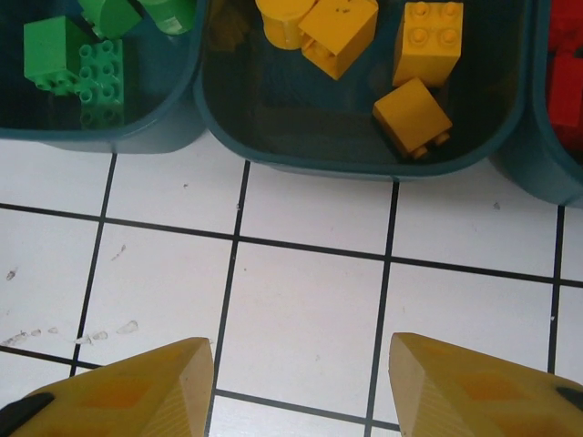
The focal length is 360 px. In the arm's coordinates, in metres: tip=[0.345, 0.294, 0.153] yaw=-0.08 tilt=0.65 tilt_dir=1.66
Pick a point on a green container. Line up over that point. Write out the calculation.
Green container: pixel (292, 118)
Where the gripper would land: (326, 314)
Offset right in the image ≈ -0.017 m
Offset up in the image ≈ 0.129 m
Image right, in the arm's axes = (cos(yaw), sin(yaw)) = (cos(-0.08), sin(-0.08)) = (0.997, -0.080)
Image up, in the arm's axes = (-sin(yaw), cos(yaw)) = (0.080, 0.997)
Move = offset right × image right + offset up × image up = -0.017 × (0.997, -0.080) + 0.129 × (0.080, 0.997) = (-0.007, 0.130) m
New position = tip + move = (0.345, 0.294) + (-0.007, 0.130) = (0.338, 0.424) m
Length of the move = √((-0.007)² + 0.130²) = 0.130 m
Lined up before the move (within 0.02 m)? 0.130 ≥ 0.02, so no
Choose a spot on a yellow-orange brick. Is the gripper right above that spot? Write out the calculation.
Yellow-orange brick: pixel (339, 27)
Where the gripper would land: (326, 314)
Offset right in the image ≈ 0.017 m
Offset up in the image ≈ 0.169 m
Image right, in the arm's axes = (cos(yaw), sin(yaw)) = (cos(-0.08), sin(-0.08)) = (0.997, -0.080)
Image up, in the arm's axes = (-sin(yaw), cos(yaw)) = (0.080, 0.997)
Move = offset right × image right + offset up × image up = 0.017 × (0.997, -0.080) + 0.169 × (0.080, 0.997) = (0.030, 0.167) m
New position = tip + move = (0.345, 0.294) + (0.030, 0.167) = (0.375, 0.461) m
Length of the move = √(0.030² + 0.167²) = 0.170 m
Lined up (within 0.02 m)? 0.170 ≥ 0.02, so no
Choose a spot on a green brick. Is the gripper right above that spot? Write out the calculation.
Green brick: pixel (53, 40)
Where the gripper would land: (326, 314)
Offset right in the image ≈ -0.171 m
Offset up in the image ≈ 0.181 m
Image right, in the arm's axes = (cos(yaw), sin(yaw)) = (cos(-0.08), sin(-0.08)) = (0.997, -0.080)
Image up, in the arm's axes = (-sin(yaw), cos(yaw)) = (0.080, 0.997)
Move = offset right × image right + offset up × image up = -0.171 × (0.997, -0.080) + 0.181 × (0.080, 0.997) = (-0.156, 0.194) m
New position = tip + move = (0.345, 0.294) + (-0.156, 0.194) = (0.189, 0.488) m
Length of the move = √((-0.156)² + 0.194²) = 0.249 m
Lined up (within 0.02 m)? 0.249 ≥ 0.02, so no
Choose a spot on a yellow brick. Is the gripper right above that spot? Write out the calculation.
Yellow brick: pixel (407, 113)
Where the gripper would land: (326, 314)
Offset right in the image ≈ 0.055 m
Offset up in the image ≈ 0.120 m
Image right, in the arm's axes = (cos(yaw), sin(yaw)) = (cos(-0.08), sin(-0.08)) = (0.997, -0.080)
Image up, in the arm's axes = (-sin(yaw), cos(yaw)) = (0.080, 0.997)
Move = offset right × image right + offset up × image up = 0.055 × (0.997, -0.080) + 0.120 × (0.080, 0.997) = (0.064, 0.115) m
New position = tip + move = (0.345, 0.294) + (0.064, 0.115) = (0.409, 0.409) m
Length of the move = √(0.064² + 0.115²) = 0.132 m
Lined up (within 0.02 m)? 0.132 ≥ 0.02, so no
